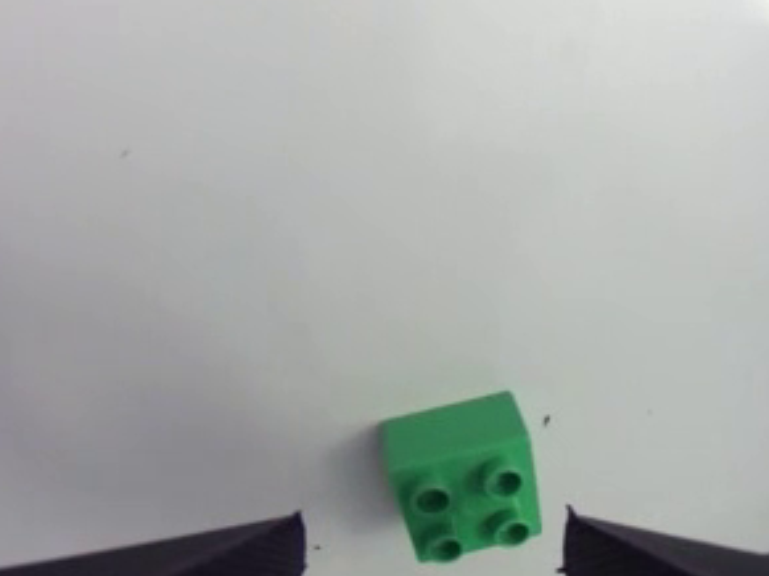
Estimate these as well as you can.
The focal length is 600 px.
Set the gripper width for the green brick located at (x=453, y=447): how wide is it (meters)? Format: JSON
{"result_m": 0.031}
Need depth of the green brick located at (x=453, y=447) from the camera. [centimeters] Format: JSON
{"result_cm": 13.0}
